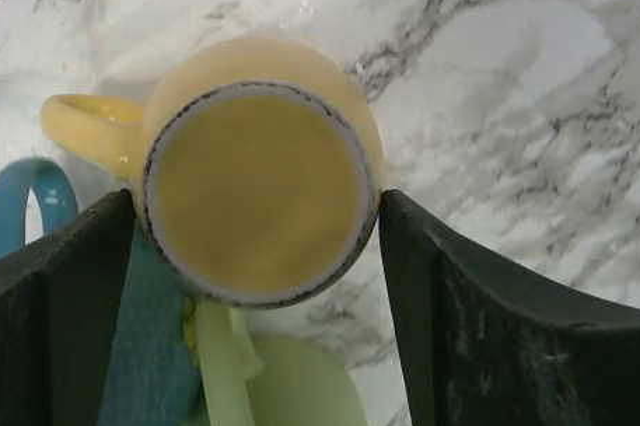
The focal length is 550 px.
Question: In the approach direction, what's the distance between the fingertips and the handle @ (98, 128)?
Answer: 2 cm

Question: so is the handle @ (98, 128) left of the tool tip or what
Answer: yes

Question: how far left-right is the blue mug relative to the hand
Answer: left by 3 cm

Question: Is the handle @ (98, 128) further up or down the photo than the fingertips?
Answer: up

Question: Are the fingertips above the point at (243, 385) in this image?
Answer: yes

